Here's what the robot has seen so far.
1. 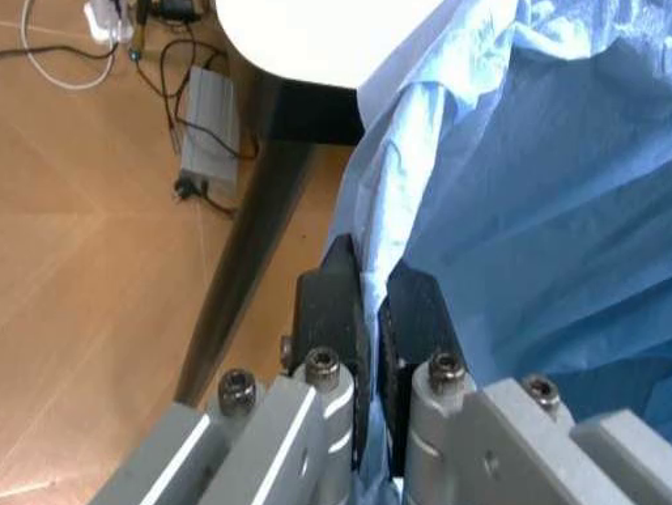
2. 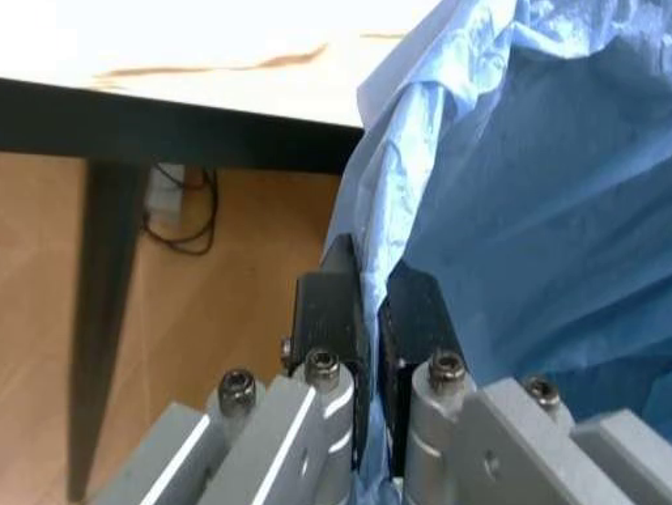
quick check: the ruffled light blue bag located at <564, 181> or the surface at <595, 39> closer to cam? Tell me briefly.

It looks like the surface at <595, 39> is nearer.

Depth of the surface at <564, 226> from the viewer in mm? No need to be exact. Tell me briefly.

I'd say 203 mm.

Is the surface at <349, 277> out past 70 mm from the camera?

Yes

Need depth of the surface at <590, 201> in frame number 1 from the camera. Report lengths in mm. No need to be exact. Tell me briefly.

The depth is 195 mm.

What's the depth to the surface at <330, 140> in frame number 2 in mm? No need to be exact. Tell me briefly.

Approximately 255 mm.

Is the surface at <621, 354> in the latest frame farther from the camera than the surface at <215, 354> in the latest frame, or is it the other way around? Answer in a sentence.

The surface at <215, 354> in the latest frame is more distant.

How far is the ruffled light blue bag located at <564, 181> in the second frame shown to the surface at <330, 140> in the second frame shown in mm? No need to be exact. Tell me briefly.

Around 126 mm.

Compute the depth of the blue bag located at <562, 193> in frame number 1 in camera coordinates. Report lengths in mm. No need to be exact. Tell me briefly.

About 195 mm.

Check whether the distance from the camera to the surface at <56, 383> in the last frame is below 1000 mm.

Yes

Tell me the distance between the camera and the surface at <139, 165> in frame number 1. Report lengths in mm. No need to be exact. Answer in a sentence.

The camera is 991 mm from the surface at <139, 165> in frame number 1.

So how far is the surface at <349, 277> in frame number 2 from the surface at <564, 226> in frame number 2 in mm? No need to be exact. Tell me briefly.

~137 mm

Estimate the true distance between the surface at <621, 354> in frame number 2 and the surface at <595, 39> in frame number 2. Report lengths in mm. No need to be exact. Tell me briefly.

approx 128 mm

